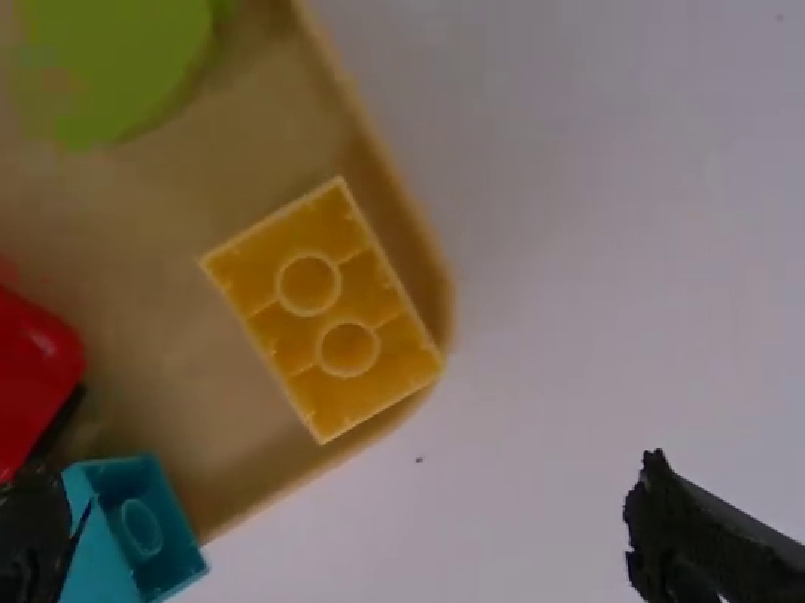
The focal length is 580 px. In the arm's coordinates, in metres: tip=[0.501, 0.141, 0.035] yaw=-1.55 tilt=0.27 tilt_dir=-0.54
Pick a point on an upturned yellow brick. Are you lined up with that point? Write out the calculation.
Upturned yellow brick: at (325, 317)
Going straight down, the gripper lands at: (322, 414)
Offset right in the picture ≈ 0.001 m
Offset up in the picture ≈ 0.022 m
Picture right, in the arm's axes = (cos(yaw), sin(yaw)) = (cos(-1.55), sin(-1.55)) = (0.021, -1.000)
Picture up, in the arm's axes = (-sin(yaw), cos(yaw)) = (1.000, 0.021)
Move = offset right · picture right + offset up · picture up = 0.001 · (0.021, -1.000) + 0.022 · (1.000, 0.021) = (0.022, -0.001) m
Target = tip + move = (0.501, 0.141) + (0.022, -0.001) = (0.523, 0.140) m
Distance to move = √(0.022² + (-0.001)²) = 0.022 m
Lined up (within 0.02 m)? 0.022 ≥ 0.02, so no
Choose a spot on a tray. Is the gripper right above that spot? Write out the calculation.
Tray: at (339, 90)
Going straight down, the gripper lands at: (322, 414)
Offset right in the picture ≈ 0.006 m
Offset up in the picture ≈ 0.069 m
Picture right, in the arm's axes = (cos(yaw), sin(yaw)) = (cos(-1.55), sin(-1.55)) = (0.021, -1.000)
Picture up, in the arm's axes = (-sin(yaw), cos(yaw)) = (1.000, 0.021)
Move = offset right · picture right + offset up · picture up = 0.006 · (0.021, -1.000) + 0.069 · (1.000, 0.021) = (0.069, -0.005) m
Target = tip + move = (0.501, 0.141) + (0.069, -0.005) = (0.570, 0.136) m
Distance to move = √(0.069² + (-0.005)²) = 0.069 m
Lined up (within 0.02 m)? 0.069 ≥ 0.02, so no
